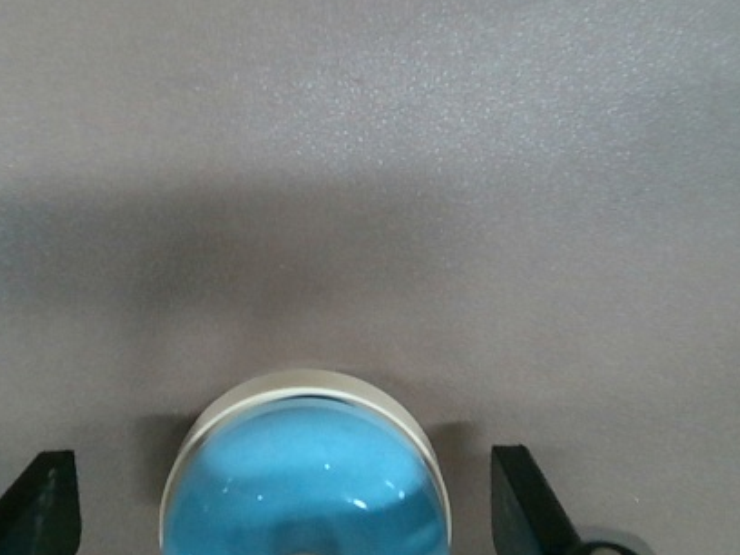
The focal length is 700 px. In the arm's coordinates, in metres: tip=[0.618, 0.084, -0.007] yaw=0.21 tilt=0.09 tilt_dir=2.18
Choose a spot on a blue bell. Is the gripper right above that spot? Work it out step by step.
Blue bell: pixel (300, 525)
Spot straight below the gripper: (284, 461)
Gap right in the image: about 0.006 m
Gap up in the image: about 0.002 m
Image right, in the arm's axes = (cos(yaw), sin(yaw)) = (cos(0.21), sin(0.21)) = (0.978, 0.208)
Image up, in the arm's axes = (-sin(yaw), cos(yaw)) = (-0.208, 0.978)
Move = gap right * image right + gap up * image up = 0.006 * (0.978, 0.208) + 0.002 * (-0.208, 0.978) = (0.005, 0.003) m
New position = tip + move = (0.618, 0.084) + (0.005, 0.003) = (0.623, 0.087) m
Distance to move = sqrt(0.005^2 + 0.003^2) = 0.006 m
Lined up (within 0.02 m)? 0.006 < 0.02, so yes
